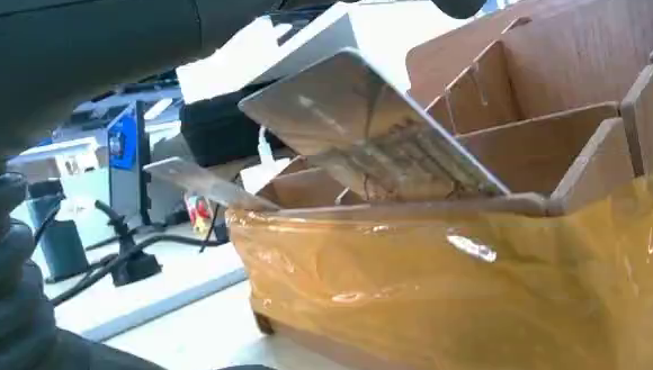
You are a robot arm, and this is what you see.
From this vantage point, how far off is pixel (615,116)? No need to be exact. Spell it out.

eleven centimetres

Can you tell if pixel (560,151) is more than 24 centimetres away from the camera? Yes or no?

no

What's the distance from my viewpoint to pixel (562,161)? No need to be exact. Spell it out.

thirteen centimetres

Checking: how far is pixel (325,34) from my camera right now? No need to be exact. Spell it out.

sixty-two centimetres

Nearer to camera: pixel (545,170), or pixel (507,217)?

pixel (507,217)

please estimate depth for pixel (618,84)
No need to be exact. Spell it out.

twenty centimetres

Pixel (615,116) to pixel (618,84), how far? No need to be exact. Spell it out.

ten centimetres

